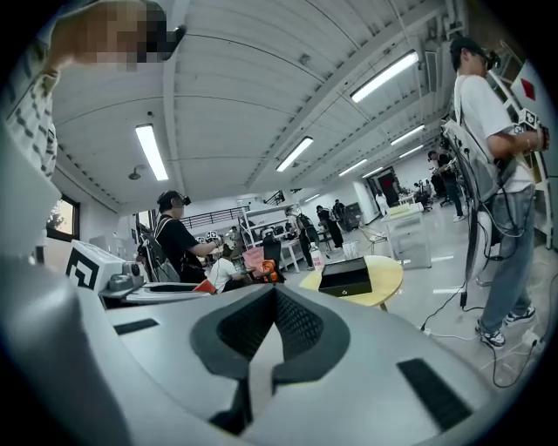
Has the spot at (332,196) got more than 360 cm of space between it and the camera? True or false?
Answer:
true
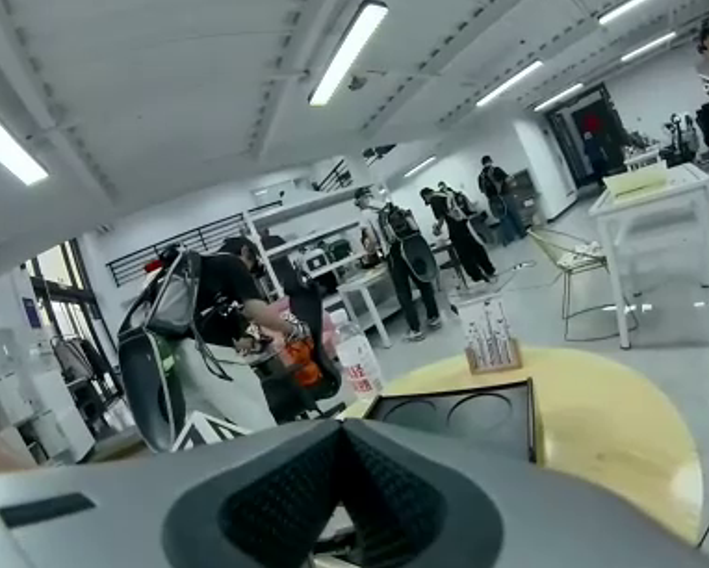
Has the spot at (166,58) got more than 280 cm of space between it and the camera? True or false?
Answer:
false
